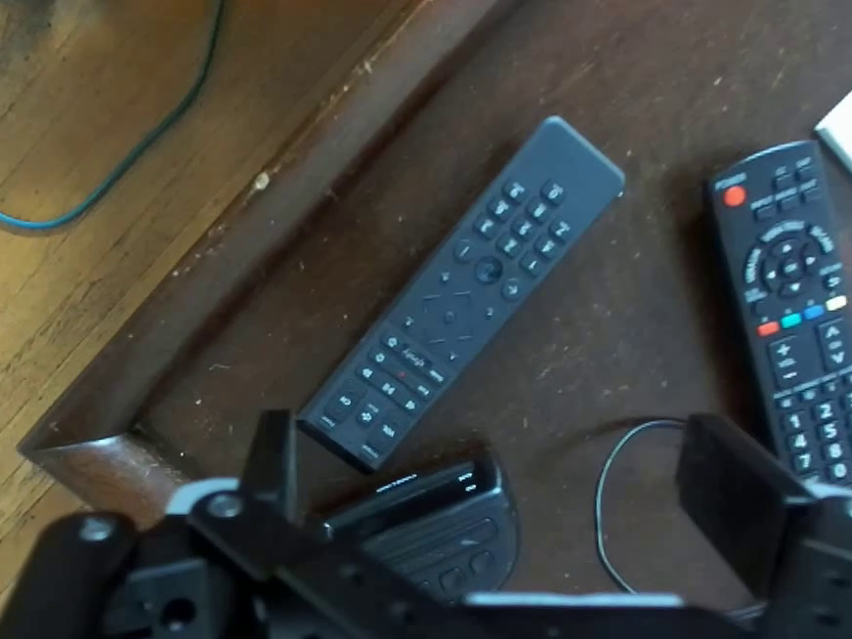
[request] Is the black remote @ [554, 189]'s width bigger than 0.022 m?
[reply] Yes
